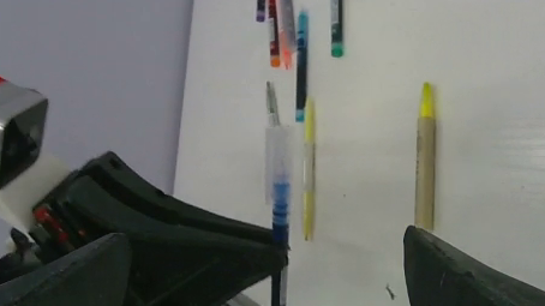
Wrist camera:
How far off is the blue pen at pixel (281, 210) from whoever took this picture? Answer: 25.7cm
how far sideways is the blue pen at pixel (281, 210) from the tool tip Answer: right by 0.5cm
